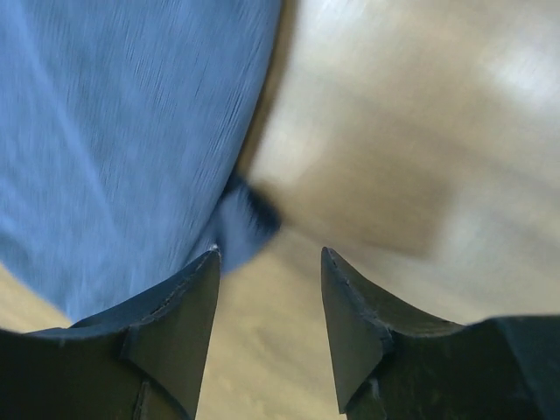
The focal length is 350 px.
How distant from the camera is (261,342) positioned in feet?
0.71

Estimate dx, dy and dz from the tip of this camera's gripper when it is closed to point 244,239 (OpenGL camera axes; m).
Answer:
(-0.014, 0.005, -0.032)

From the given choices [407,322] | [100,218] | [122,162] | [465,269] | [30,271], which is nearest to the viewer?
[407,322]

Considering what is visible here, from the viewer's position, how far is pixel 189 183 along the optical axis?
0.18 meters

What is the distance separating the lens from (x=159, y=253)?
21.9cm

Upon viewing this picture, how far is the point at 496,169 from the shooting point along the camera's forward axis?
12.5 cm

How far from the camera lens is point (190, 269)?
0.12 meters

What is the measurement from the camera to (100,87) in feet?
0.60

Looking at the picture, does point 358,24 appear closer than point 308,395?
Yes

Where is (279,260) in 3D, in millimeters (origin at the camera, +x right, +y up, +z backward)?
(-1, -25, -183)

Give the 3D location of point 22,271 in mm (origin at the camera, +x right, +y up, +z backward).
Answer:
(-232, -53, -306)

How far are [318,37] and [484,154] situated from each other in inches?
2.96

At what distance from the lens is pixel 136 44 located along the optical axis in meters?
0.16

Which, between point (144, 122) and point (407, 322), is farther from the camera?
point (144, 122)

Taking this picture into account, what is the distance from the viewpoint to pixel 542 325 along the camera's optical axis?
33 mm

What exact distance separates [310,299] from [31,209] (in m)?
0.22

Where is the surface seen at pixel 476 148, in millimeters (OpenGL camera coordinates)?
(71, 23, -125)

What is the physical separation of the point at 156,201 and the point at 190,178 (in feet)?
0.11

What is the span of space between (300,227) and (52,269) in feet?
0.77

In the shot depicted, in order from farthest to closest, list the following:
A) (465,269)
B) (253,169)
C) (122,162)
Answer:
(122,162)
(253,169)
(465,269)

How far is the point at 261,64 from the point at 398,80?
0.05 m

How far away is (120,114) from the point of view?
185mm

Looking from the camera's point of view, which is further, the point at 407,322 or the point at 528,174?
the point at 528,174

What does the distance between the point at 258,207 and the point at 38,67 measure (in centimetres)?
15.2

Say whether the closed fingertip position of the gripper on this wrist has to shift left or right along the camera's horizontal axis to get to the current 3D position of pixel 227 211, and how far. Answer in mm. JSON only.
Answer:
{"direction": "left", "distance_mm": 23}

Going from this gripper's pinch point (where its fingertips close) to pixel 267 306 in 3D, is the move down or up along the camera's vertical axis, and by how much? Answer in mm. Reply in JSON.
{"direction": "down", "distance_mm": 35}

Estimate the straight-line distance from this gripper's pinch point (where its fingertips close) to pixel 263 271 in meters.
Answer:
0.04
